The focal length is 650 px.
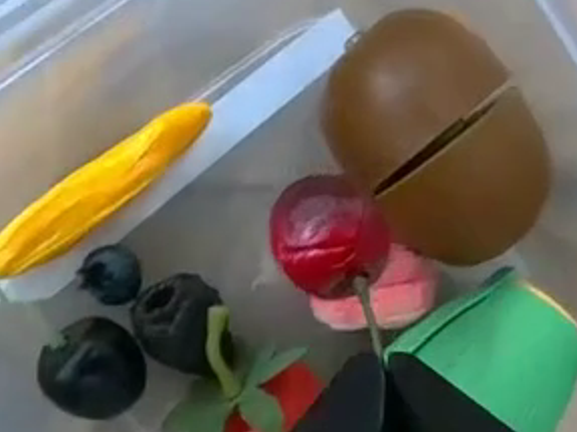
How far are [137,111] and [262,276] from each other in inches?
2.19

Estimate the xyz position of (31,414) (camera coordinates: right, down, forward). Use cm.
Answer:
(-6.5, 5.0, 16.5)

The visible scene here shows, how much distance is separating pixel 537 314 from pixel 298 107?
0.086 metres

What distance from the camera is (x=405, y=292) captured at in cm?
16.8

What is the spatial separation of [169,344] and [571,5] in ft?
0.408

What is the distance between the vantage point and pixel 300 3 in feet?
0.617

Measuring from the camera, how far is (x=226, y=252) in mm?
181

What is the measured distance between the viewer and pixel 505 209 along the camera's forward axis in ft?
0.529

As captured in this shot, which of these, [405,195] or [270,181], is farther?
[270,181]

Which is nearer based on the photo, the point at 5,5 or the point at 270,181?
the point at 5,5

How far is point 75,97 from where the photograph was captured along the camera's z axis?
0.179m

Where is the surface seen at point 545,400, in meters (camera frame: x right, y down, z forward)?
(0.065, 0.047, 0.157)

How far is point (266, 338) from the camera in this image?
0.597 ft

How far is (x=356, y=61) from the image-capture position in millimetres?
162

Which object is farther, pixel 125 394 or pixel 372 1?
pixel 372 1

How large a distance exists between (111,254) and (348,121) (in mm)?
68

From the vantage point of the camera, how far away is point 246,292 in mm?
182

